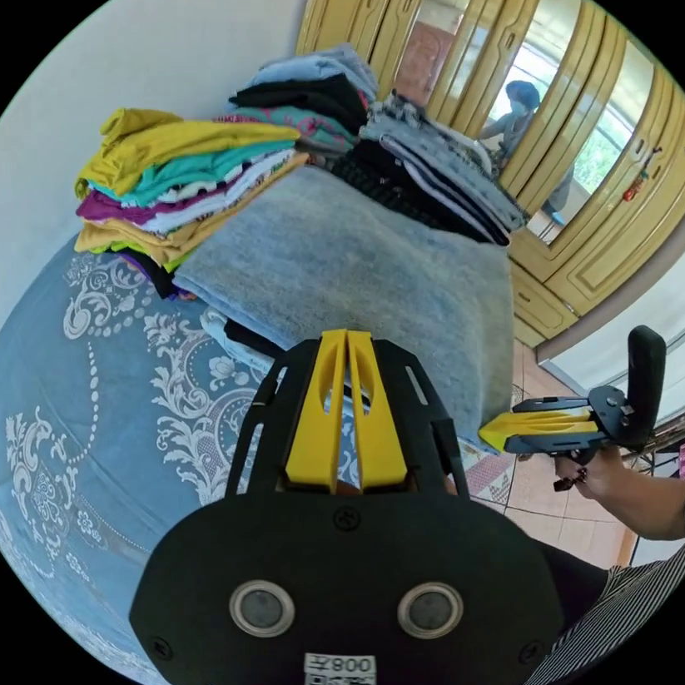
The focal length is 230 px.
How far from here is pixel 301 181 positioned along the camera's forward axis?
33.0cm

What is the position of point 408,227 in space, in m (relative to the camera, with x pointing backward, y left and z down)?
(-0.394, -0.121, -0.213)

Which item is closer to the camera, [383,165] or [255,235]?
[255,235]

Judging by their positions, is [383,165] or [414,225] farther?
[383,165]

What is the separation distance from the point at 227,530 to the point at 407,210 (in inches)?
26.86

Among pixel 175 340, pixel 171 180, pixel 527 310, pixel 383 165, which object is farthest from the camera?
pixel 527 310

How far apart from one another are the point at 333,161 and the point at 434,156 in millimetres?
396

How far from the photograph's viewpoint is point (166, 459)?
0.903 ft

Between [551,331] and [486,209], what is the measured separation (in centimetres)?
154.1

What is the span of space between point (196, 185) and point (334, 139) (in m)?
0.638

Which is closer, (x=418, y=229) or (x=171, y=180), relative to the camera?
(x=171, y=180)

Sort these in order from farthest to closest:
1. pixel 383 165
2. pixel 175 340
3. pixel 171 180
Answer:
1. pixel 383 165
2. pixel 175 340
3. pixel 171 180

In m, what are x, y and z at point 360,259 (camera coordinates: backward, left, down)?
(-0.307, -0.025, -0.114)

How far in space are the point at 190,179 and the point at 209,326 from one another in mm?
247

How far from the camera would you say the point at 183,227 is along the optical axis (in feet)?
0.975

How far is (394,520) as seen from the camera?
0.152 feet

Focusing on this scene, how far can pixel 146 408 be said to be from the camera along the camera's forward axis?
0.990ft

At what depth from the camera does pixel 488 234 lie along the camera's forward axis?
0.482m

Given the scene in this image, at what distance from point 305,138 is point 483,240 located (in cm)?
62.8

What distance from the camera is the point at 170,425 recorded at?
11.83 inches

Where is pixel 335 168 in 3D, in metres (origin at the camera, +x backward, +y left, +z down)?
(-0.625, 0.024, -0.553)

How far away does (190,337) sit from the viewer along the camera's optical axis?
0.373 metres

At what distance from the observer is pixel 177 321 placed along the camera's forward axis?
383 mm
